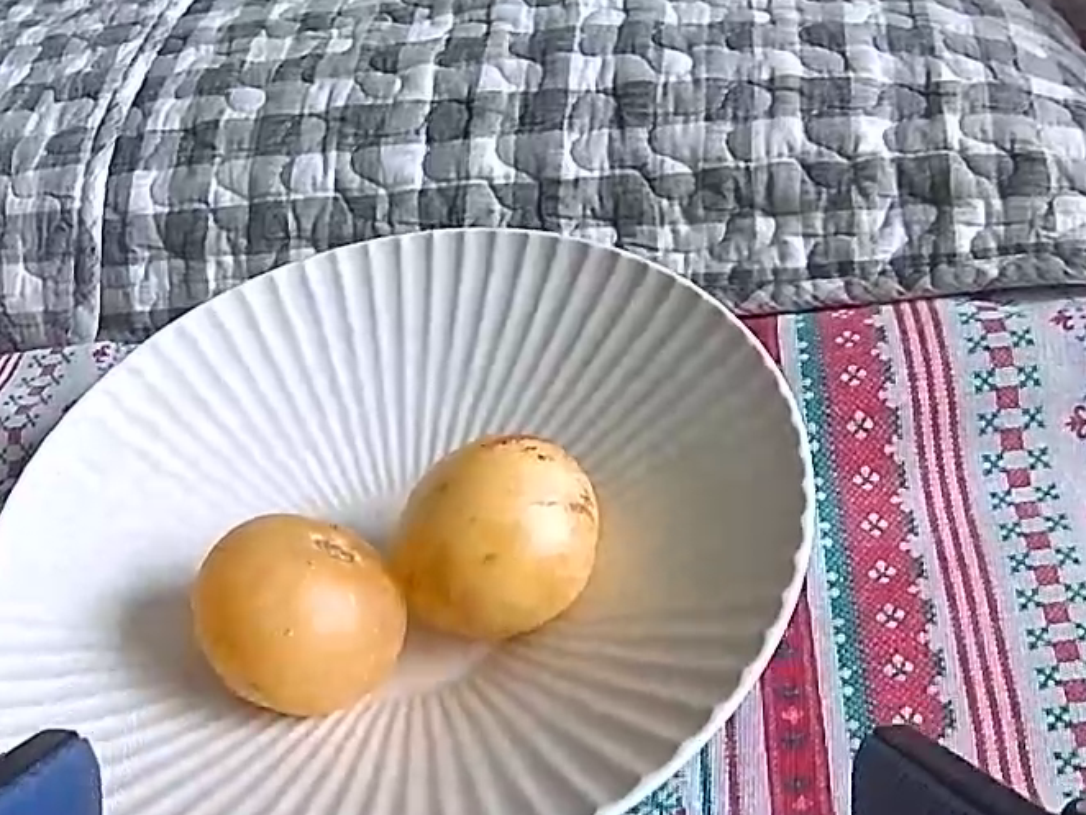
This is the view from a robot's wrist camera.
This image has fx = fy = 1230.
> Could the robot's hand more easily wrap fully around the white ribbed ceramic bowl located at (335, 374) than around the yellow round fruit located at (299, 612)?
no
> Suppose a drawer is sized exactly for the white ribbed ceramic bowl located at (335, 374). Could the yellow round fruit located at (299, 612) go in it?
yes
